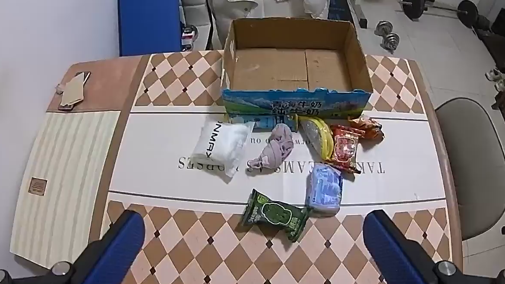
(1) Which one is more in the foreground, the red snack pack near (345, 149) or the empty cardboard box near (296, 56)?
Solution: the red snack pack
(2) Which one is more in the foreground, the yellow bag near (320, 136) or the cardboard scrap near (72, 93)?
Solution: the yellow bag
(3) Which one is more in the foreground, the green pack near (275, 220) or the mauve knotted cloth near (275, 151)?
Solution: the green pack
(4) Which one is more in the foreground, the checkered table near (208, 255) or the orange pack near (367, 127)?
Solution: the checkered table
